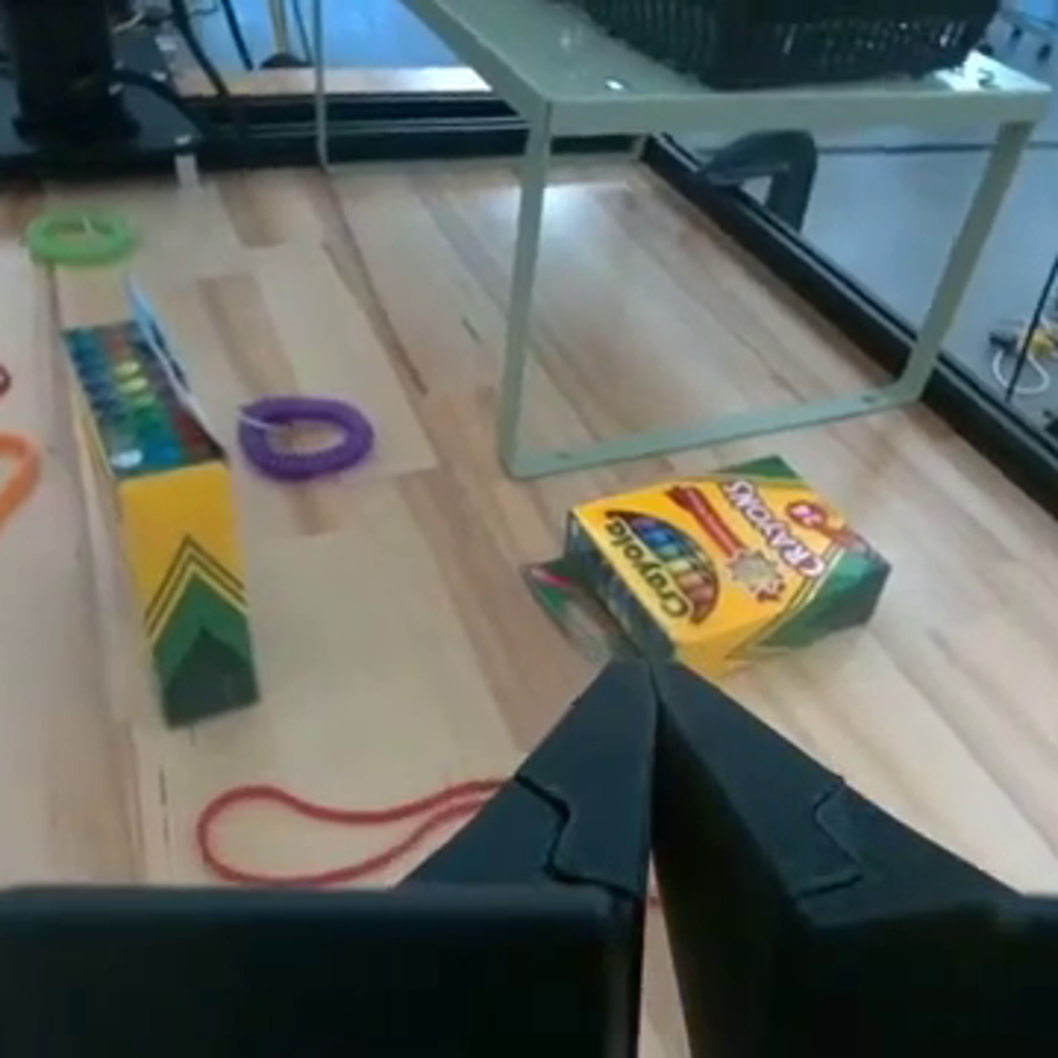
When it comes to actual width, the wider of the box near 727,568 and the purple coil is the box.
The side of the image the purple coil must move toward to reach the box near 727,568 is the right.
